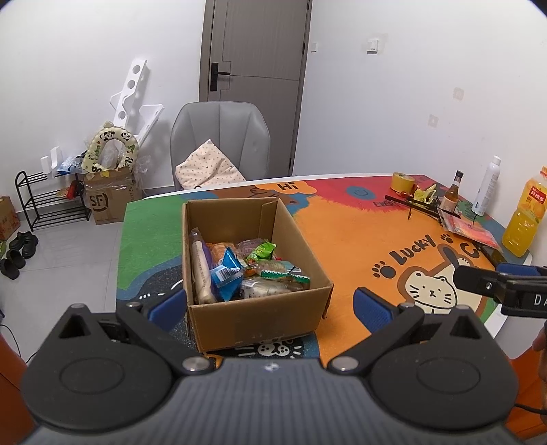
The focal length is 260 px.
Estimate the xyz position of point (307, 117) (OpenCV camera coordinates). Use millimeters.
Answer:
(311, -952, 2006)

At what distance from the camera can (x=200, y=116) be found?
110.0cm

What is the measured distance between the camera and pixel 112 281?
1.264 meters

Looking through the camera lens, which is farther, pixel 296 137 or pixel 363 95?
pixel 296 137

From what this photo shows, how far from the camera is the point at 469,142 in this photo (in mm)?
795

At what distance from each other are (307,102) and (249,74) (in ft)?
1.790

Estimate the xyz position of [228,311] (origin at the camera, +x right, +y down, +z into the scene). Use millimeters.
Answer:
(-41, 80, 238)

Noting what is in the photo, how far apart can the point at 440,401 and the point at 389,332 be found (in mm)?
35

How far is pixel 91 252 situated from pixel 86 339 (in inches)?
70.76

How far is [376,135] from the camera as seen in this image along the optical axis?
133.5cm

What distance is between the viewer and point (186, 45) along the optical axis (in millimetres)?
1460

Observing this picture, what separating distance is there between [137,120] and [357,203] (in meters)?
1.715

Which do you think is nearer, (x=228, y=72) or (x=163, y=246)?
(x=163, y=246)

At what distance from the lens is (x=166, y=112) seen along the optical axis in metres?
1.702

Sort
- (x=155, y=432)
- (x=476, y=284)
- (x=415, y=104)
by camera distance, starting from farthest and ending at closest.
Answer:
(x=415, y=104), (x=476, y=284), (x=155, y=432)

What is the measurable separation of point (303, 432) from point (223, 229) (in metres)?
0.396

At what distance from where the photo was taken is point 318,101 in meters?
1.807

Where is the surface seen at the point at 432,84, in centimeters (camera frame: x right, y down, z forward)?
(77.1, -69.2, 88.6)

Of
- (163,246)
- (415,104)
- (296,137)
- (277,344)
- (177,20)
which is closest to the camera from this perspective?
(277,344)

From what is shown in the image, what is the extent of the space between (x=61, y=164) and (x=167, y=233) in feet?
5.963

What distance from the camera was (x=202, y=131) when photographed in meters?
1.123

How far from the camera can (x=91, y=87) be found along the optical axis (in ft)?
4.344
